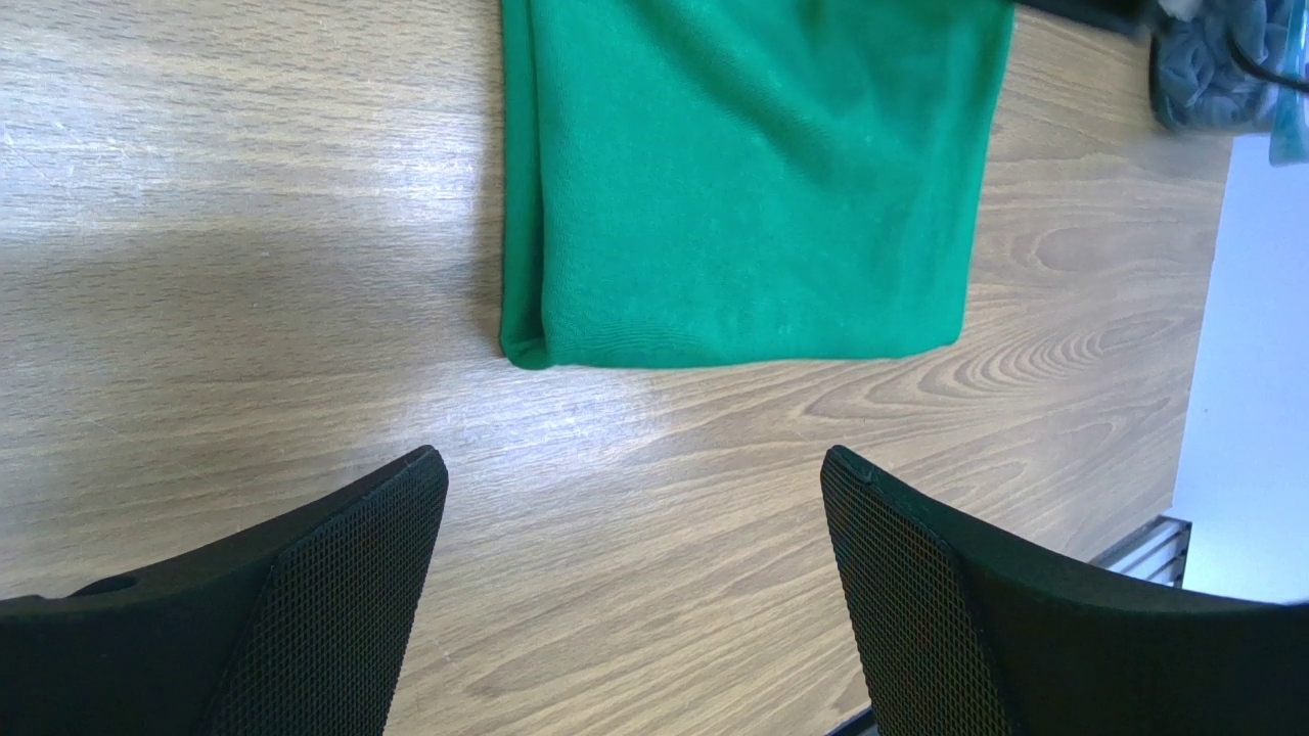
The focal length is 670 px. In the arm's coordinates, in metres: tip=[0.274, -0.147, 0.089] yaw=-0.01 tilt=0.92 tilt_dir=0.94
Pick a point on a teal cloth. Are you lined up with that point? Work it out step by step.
Teal cloth: pixel (748, 134)
Spot straight below the gripper: (493, 406)
Gap right in the picture ≈ 0.082 m
Gap up in the picture ≈ 0.086 m
Picture right, in the arm's axes = (cos(yaw), sin(yaw)) = (cos(-0.01), sin(-0.01)) = (1.000, -0.010)
Picture up, in the arm's axes = (-sin(yaw), cos(yaw)) = (0.010, 1.000)
Move = gap right × picture right + gap up × picture up = 0.082 × (1.000, -0.010) + 0.086 × (0.010, 1.000) = (0.083, 0.085) m
Target = tip + move = (0.274, -0.147) + (0.083, 0.085) = (0.357, -0.062) m
Distance to move = √(0.083² + 0.085²) = 0.119 m
Lined up (within 0.02 m)? 0.119 ≥ 0.02, so no
